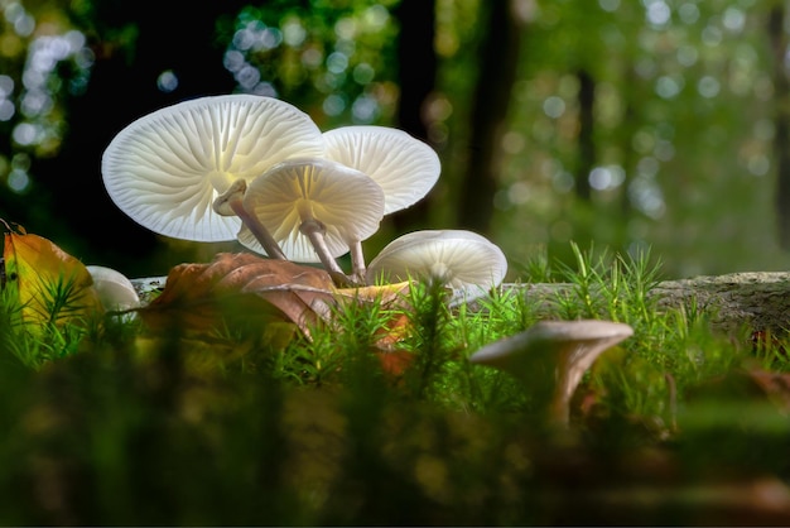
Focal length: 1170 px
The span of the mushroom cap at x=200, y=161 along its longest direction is 6 centimeters.
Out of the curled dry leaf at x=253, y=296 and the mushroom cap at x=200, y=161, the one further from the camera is the mushroom cap.
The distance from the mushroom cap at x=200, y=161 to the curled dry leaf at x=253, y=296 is 10 centimeters.
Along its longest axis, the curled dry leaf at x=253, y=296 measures 6 centimeters.
